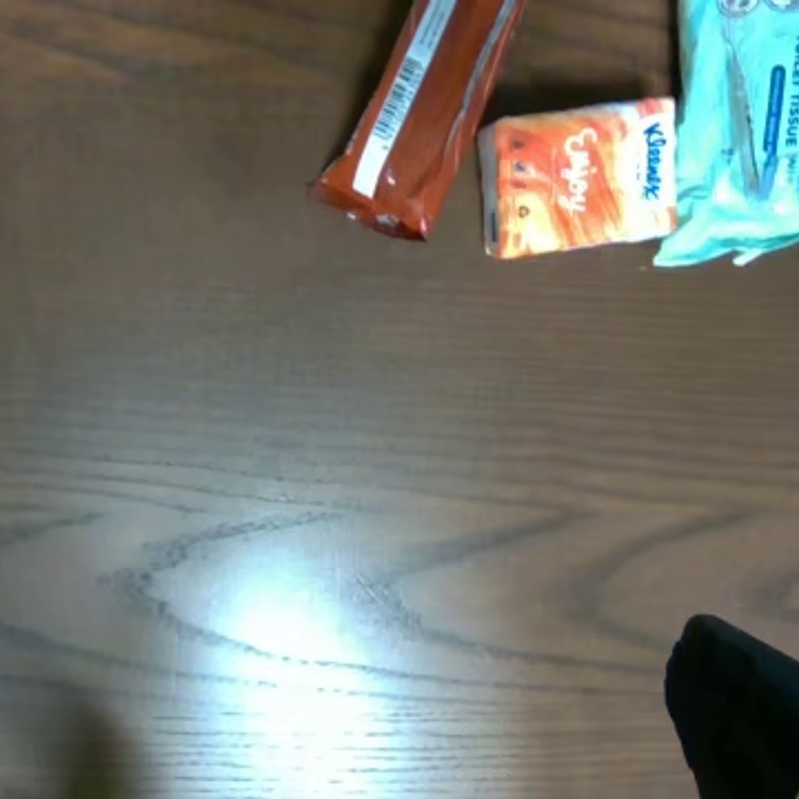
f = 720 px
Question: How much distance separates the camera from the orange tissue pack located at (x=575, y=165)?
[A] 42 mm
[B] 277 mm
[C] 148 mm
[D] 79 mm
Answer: [B] 277 mm

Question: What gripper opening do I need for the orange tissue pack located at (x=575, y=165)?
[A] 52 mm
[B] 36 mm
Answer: [A] 52 mm

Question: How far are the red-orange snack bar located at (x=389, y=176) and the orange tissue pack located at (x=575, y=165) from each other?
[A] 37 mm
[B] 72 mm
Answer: [B] 72 mm

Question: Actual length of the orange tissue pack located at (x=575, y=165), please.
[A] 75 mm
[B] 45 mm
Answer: [A] 75 mm

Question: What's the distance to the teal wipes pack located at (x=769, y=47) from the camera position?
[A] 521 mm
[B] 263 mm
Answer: [B] 263 mm

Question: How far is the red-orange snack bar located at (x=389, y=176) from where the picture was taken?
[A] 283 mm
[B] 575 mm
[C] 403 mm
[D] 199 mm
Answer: [A] 283 mm

